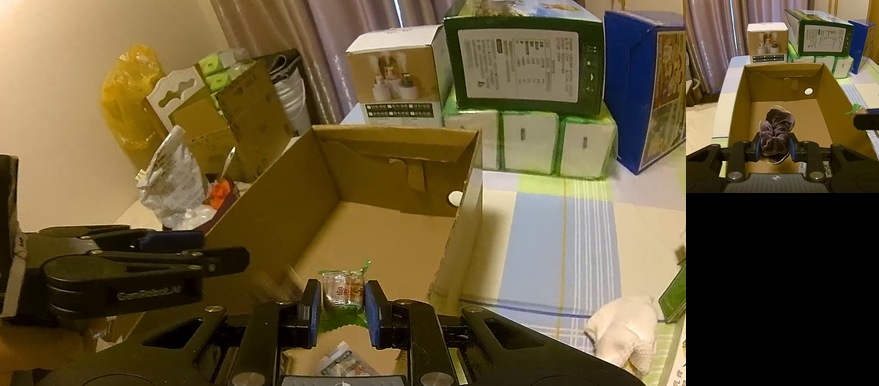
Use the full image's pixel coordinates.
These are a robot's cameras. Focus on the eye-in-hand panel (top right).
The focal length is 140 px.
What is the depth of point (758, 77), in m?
0.37
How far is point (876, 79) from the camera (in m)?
0.53
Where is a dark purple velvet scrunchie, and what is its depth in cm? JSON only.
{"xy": [777, 130], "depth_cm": 14.3}
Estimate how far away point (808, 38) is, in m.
0.40
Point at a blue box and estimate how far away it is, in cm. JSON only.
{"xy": [862, 45], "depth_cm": 45.6}
